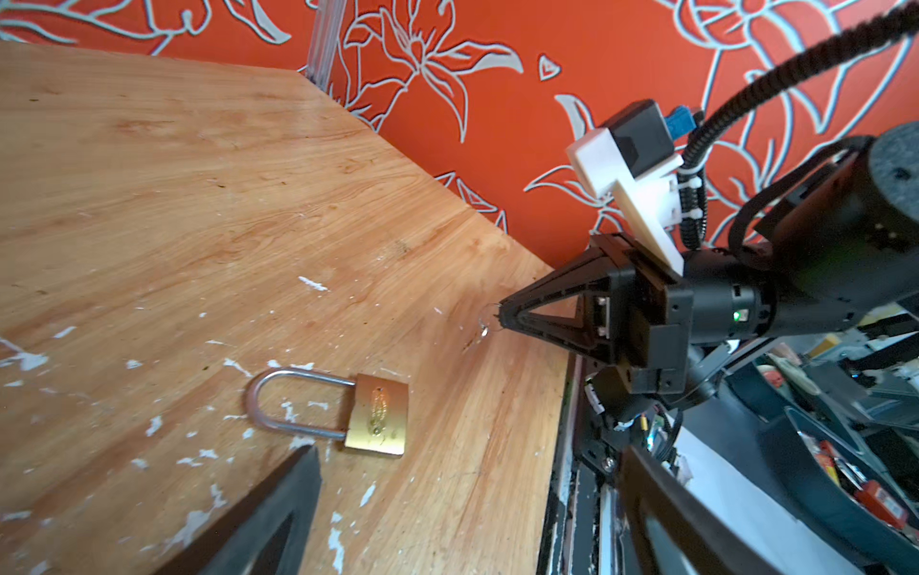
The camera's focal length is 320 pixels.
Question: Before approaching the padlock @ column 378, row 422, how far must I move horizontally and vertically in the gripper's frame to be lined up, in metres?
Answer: The gripper should go 0.067 metres to the left and 0.119 metres down.

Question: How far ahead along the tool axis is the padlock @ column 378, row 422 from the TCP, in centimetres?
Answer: I'd say 11.6 centimetres.

